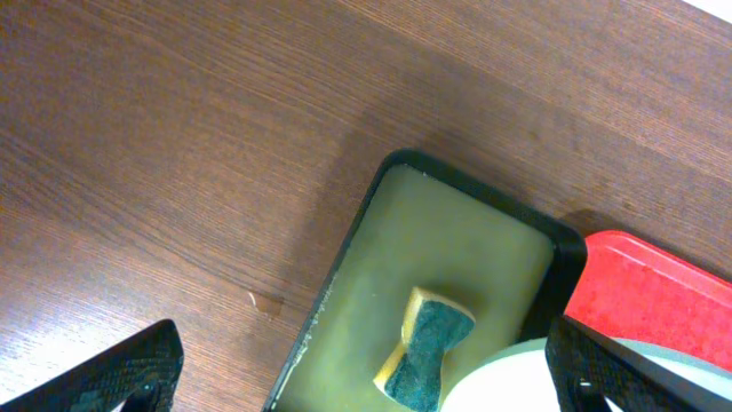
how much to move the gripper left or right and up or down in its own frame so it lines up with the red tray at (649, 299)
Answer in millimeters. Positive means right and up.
[264, -157]

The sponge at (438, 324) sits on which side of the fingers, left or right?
right

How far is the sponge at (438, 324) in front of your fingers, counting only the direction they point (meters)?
0.160

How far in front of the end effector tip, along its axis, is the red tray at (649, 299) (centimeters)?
20.2

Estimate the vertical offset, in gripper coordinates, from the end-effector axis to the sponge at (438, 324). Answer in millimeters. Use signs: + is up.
-148

